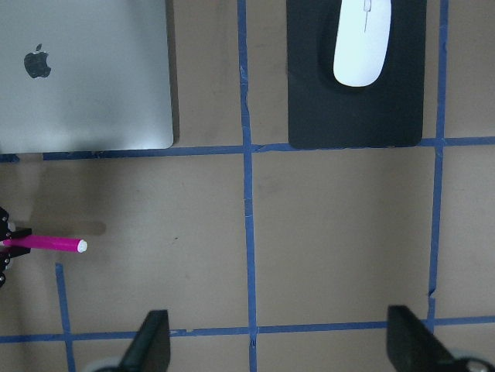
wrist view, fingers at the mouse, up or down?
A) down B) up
B)
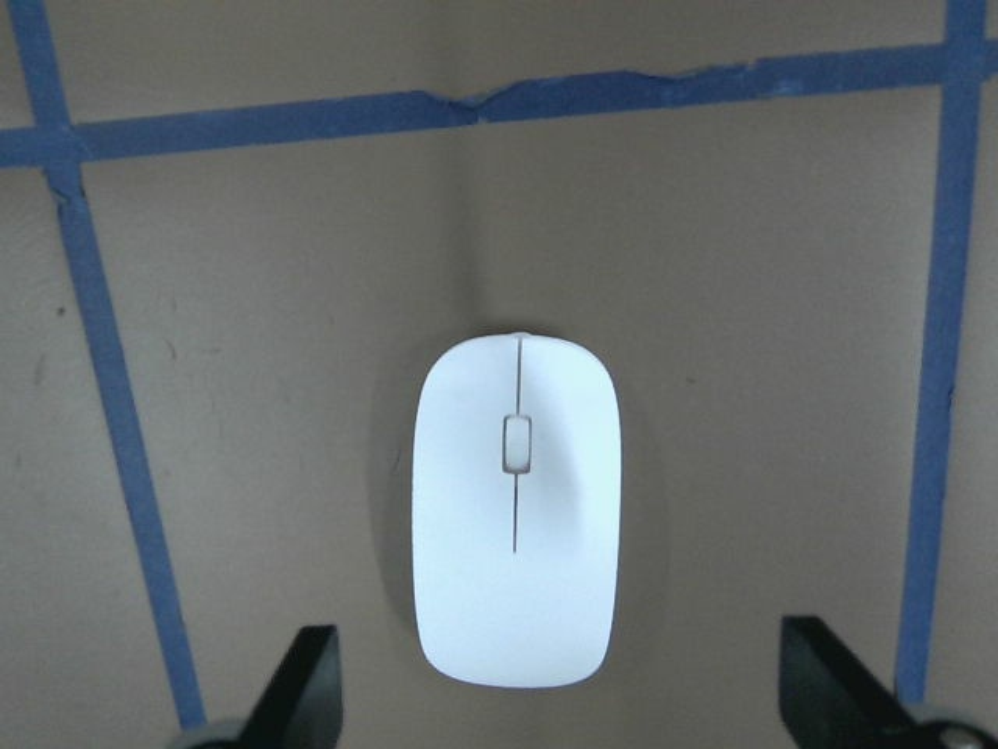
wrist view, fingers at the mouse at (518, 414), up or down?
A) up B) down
A)
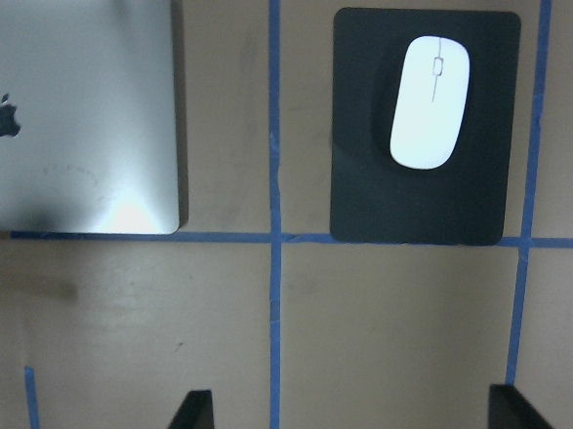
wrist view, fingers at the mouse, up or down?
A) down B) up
B)
